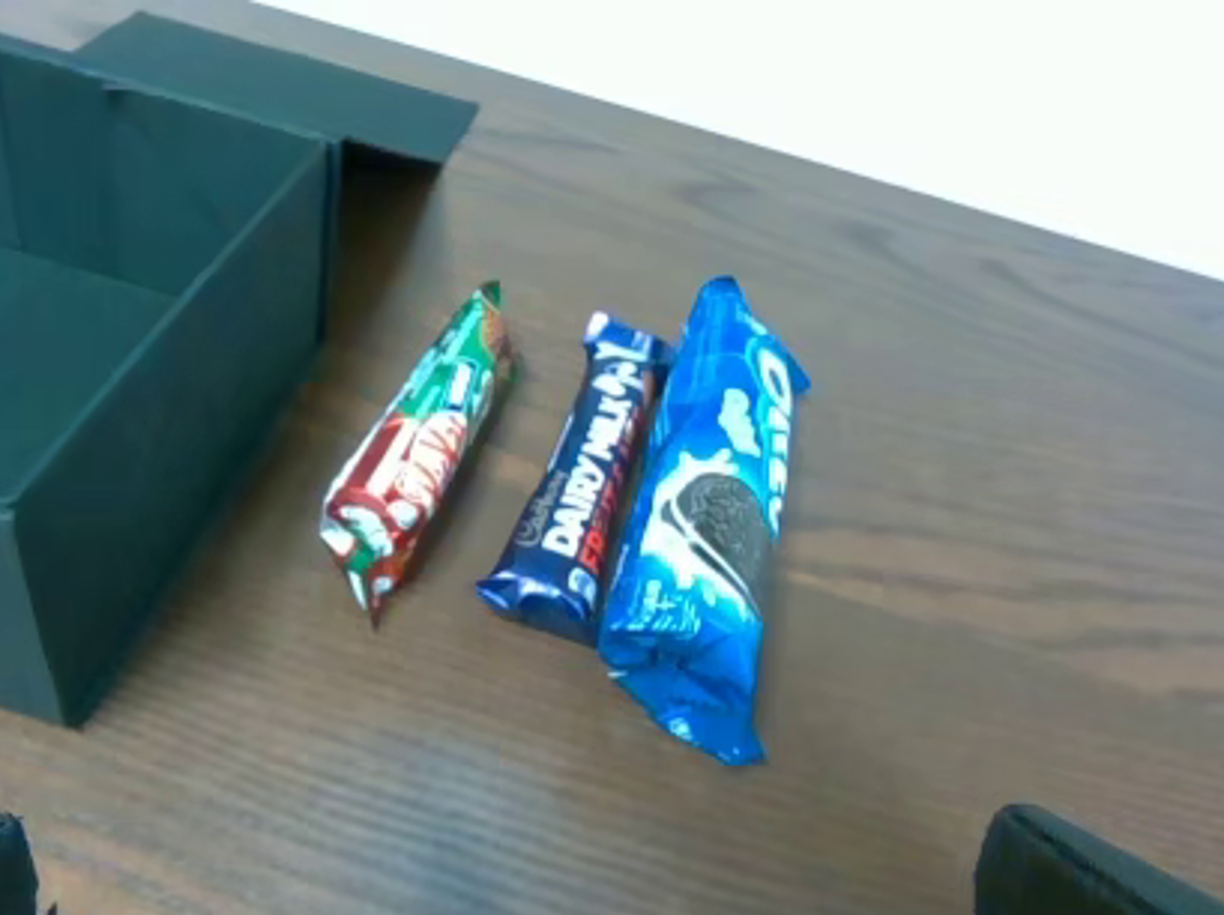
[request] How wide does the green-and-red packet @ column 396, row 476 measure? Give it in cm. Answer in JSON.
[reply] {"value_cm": 2.8}
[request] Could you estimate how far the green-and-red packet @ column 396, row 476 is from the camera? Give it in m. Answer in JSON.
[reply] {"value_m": 0.286}
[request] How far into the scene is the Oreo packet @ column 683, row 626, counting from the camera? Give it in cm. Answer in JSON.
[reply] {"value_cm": 24.7}
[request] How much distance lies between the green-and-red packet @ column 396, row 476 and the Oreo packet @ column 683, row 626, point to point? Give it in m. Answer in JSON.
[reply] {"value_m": 0.095}
